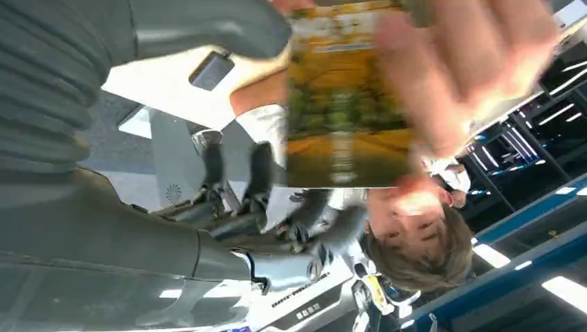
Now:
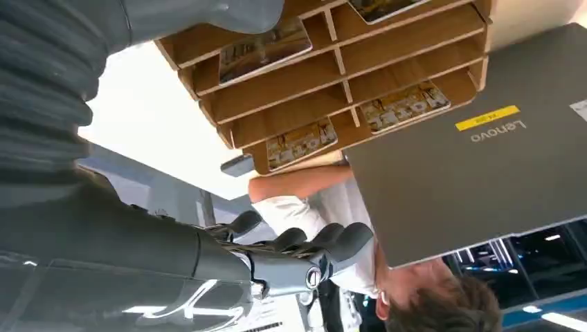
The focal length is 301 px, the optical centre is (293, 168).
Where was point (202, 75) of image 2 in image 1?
out of view
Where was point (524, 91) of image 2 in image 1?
out of view
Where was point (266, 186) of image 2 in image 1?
[249, 97]
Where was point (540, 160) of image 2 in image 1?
out of view
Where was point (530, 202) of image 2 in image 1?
out of view
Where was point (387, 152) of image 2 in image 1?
out of view
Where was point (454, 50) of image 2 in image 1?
out of view
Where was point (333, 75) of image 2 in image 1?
out of view
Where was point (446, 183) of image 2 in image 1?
out of view
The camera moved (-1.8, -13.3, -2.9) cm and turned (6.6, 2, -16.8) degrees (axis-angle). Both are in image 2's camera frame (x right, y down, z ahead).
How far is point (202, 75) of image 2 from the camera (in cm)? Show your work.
Same point in image 1: out of view, so can't triangulate
Depth ≈ 20.4 cm
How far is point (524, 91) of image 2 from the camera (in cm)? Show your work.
Same point in image 1: out of view, so can't triangulate
Depth ≈ 36.8 cm
